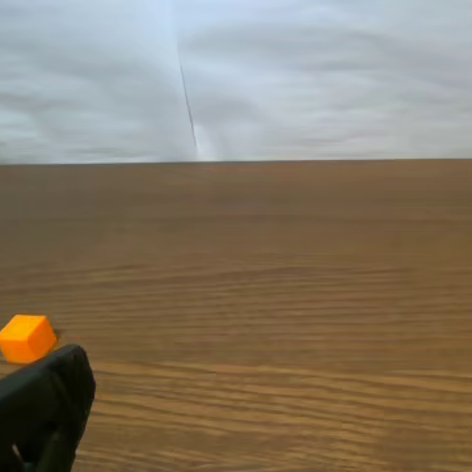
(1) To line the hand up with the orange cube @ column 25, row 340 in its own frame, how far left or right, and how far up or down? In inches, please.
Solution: left by 8.2 in / down by 5.7 in
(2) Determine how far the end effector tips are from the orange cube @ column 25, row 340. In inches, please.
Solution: 12.0 in
